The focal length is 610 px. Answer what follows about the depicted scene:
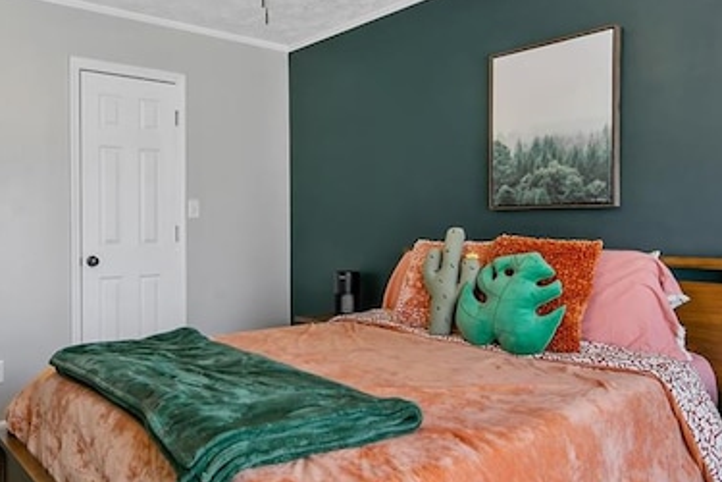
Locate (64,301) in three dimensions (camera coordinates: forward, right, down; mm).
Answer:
(3519, -1781, 364)

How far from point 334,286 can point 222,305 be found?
2.70 feet

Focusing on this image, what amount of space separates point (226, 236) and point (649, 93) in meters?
2.76

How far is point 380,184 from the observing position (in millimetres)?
4010

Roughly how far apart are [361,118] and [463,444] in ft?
9.88

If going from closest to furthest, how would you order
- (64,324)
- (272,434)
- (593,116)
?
1. (272,434)
2. (593,116)
3. (64,324)

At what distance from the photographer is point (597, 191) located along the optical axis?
294 cm

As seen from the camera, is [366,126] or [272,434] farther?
[366,126]

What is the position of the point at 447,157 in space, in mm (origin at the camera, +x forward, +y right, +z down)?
(3613, 485, -481)

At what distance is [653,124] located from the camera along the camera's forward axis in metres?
2.79

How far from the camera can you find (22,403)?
2032 millimetres

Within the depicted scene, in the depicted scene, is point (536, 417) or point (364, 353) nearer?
point (536, 417)

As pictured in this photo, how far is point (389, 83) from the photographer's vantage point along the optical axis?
3.93m

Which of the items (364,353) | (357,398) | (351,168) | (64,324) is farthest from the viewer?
(351,168)

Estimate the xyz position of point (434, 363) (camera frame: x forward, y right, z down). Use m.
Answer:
(2.15, 0.25, 0.42)

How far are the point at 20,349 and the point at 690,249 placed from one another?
3403mm

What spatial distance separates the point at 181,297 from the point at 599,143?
2718mm

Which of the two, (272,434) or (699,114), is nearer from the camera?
(272,434)

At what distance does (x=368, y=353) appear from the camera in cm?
230

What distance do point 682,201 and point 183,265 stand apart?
2.91 meters

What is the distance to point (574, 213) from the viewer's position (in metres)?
3.04

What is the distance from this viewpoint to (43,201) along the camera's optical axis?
11.2ft

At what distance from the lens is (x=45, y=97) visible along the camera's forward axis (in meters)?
3.43
